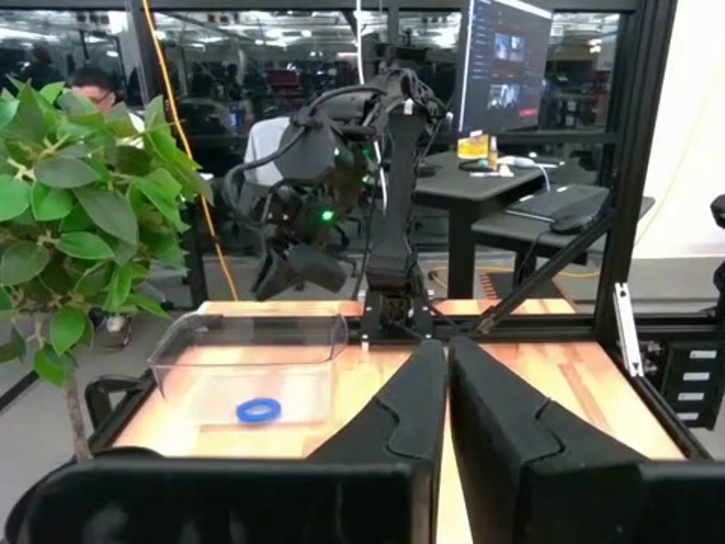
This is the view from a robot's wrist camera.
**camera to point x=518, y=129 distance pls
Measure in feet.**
5.1 ft

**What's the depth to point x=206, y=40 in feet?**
11.2 ft

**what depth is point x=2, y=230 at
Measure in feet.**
0.9 ft

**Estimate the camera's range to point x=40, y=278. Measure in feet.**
1.0 ft

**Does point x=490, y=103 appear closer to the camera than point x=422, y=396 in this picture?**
no

